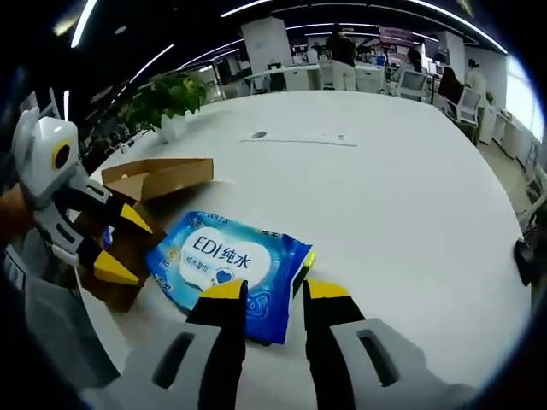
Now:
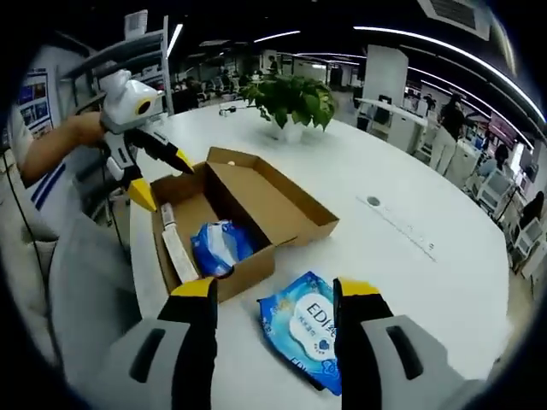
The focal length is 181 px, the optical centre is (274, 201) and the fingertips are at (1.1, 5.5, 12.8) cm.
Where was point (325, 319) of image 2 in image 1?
[215, 248]
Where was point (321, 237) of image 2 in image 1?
[205, 184]
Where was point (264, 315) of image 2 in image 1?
[155, 272]
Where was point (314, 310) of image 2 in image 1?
[200, 244]
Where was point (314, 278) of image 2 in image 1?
[194, 215]
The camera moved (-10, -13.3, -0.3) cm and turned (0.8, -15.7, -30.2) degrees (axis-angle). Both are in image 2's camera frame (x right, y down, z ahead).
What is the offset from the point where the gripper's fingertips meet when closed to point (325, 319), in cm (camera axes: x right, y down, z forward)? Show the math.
In image 1: (215, 248)
Lens distortion: too large to triangulate
Depth by eye ≈ 19.8 cm
Right of the camera ≈ 6.8 cm
Down from the camera ≈ 15.9 cm
Offset = (right, down, depth) - fingertips = (6.8, 15.9, 19.8) - (1.1, 5.5, 12.8) = (5.7, 10.4, 7.0) cm
Between the fingers? no
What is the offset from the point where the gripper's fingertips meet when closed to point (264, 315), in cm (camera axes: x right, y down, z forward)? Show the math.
In image 1: (155, 272)
Lens distortion: too large to triangulate
Depth by eye ≈ 20.2 cm
Right of the camera ≈ -1.3 cm
Down from the camera ≈ 14.9 cm
Offset = (right, down, depth) - fingertips = (-1.3, 14.9, 20.2) - (1.1, 5.5, 12.8) = (-2.4, 9.4, 7.4) cm
Between the fingers? no
